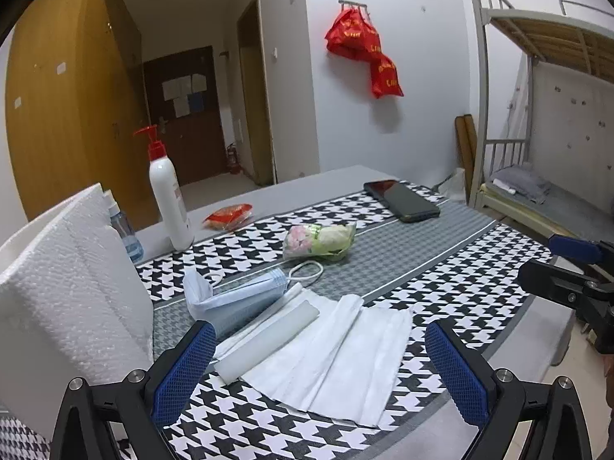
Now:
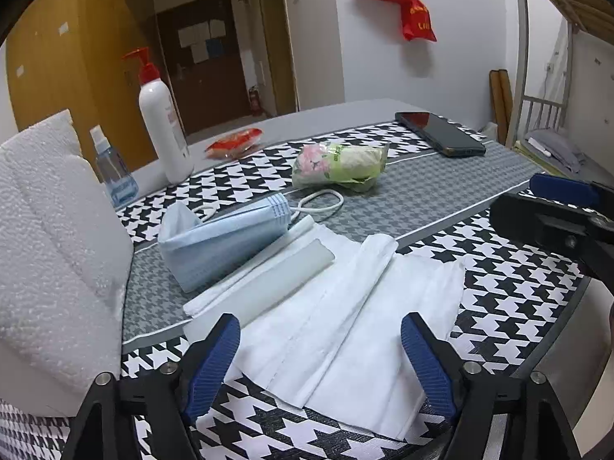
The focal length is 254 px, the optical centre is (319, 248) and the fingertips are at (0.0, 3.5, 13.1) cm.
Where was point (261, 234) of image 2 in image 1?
[266, 298]
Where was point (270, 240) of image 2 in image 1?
[272, 302]
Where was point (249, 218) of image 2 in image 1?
[258, 288]
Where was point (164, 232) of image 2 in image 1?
[193, 296]
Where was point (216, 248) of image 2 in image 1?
[234, 309]
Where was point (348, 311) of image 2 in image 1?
[330, 348]
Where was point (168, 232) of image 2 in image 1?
[196, 296]
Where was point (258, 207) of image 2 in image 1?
[264, 279]
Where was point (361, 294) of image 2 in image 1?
[339, 337]
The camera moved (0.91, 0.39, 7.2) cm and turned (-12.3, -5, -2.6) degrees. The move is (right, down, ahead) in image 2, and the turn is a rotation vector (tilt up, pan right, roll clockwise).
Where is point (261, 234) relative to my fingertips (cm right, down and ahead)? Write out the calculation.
Same point in image 1: (266, 298)
Lens distortion: small
With the camera's turn undone = (266, 298) rotated by (12.3, 5, 2.6) degrees = (289, 241)
Parallax in x = 289 - 261 = 28 px
Pixels from centre = 289 - 319 = -30 px
Depth = (focal length * move right - pixels from centre * move ahead) / parallax = (254 * 0.91 - (-30) * 7.2) / 28 = (231.14 - (-216)) / 28 = 447.14 / 28 = 16.0 cm
Right of the camera = (x - centre x) * depth / focal length = (261 - 319) * 16.0 / 254 = -3.7 cm
Down from the camera = (y - centre y) * depth / focal length = (234 - 248) * 16.0 / 254 = -0.9 cm
Offset = (right, down, depth) - fingertips = (-3.7, -0.9, 16.0) - (0.0, 3.5, 13.1) = (-3.7, -4.4, 2.9) cm
Would closing now pinch that exact spot? no
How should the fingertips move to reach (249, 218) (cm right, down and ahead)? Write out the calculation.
Same point in image 1: (258, 288)
Lens distortion: small
With the camera's turn undone = (258, 288) rotated by (12.3, 5, 2.6) degrees = (281, 231)
Parallax in x = 281 - 249 = 32 px
Pixels from centre = 281 - 319 = -38 px
Depth = (focal length * move right - pixels from centre * move ahead) / parallax = (254 * 0.91 - (-38) * 7.2) / 32 = (231.14 - (-273.6)) / 32 = 504.74 / 32 = 15.8 cm
Right of the camera = (x - centre x) * depth / focal length = (249 - 319) * 15.8 / 254 = -4.4 cm
Down from the camera = (y - centre y) * depth / focal length = (218 - 248) * 15.8 / 254 = -1.9 cm
Offset = (right, down, depth) - fingertips = (-4.4, -1.9, 15.8) - (0.0, 3.5, 13.1) = (-4.4, -5.4, 2.7) cm
Would closing now pinch that exact spot? no
